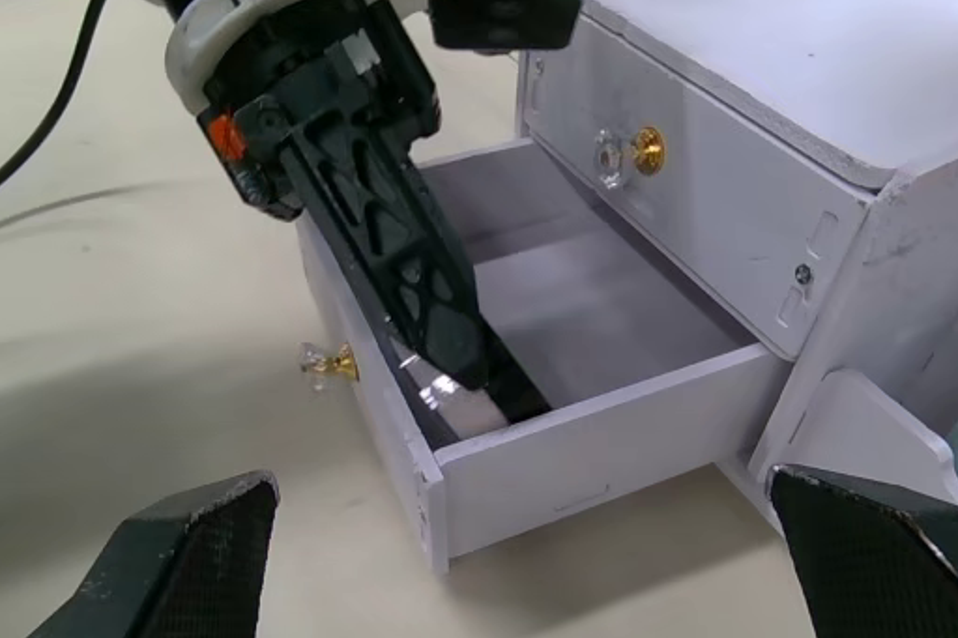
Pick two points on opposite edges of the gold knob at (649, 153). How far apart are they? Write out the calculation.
Real span: about 1.4 cm
Opposite edges: (649, 128), (649, 174)
Apparent span = 174 - 128 = 46 px
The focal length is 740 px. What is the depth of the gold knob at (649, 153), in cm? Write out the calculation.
Distance = focal length * real span / apparent span = 740 * 1.4 / 46 = 22.5 cm
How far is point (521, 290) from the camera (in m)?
0.310
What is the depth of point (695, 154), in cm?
21.5
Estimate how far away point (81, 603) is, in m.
0.065
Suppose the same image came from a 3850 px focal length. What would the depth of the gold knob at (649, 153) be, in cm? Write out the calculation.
Distance = focal length * real span / apparent span = 3850 * 1.4 / 46 = 117.2 cm
